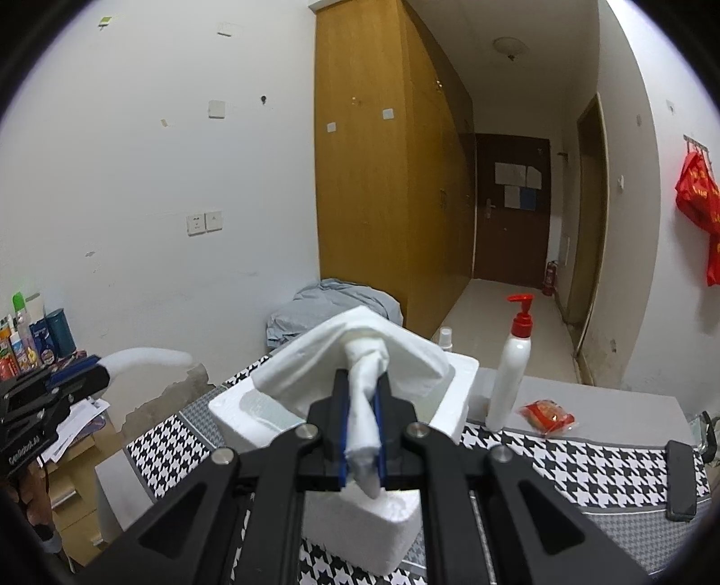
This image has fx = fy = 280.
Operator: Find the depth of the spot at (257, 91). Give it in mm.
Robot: 996
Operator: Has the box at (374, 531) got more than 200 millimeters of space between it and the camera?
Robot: nope
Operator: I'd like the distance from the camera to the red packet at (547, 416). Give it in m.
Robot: 0.320
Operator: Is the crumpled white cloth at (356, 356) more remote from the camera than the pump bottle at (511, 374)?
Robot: nope
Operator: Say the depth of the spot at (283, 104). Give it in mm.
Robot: 1164
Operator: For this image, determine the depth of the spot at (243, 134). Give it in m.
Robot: 1.033
